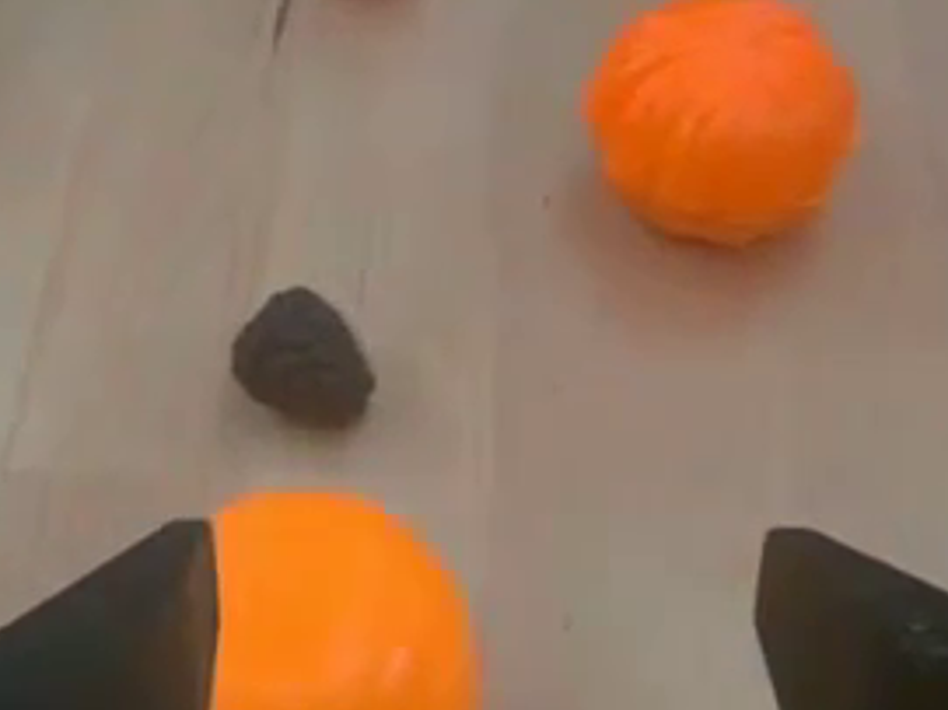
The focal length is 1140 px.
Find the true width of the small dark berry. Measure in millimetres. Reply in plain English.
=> The width of the small dark berry is 27 mm.
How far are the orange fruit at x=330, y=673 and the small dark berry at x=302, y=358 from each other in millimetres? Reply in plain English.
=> Going straight from the orange fruit to the small dark berry covers 74 mm.
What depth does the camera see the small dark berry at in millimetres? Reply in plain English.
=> The camera's distance to the small dark berry comes out to 208 mm.
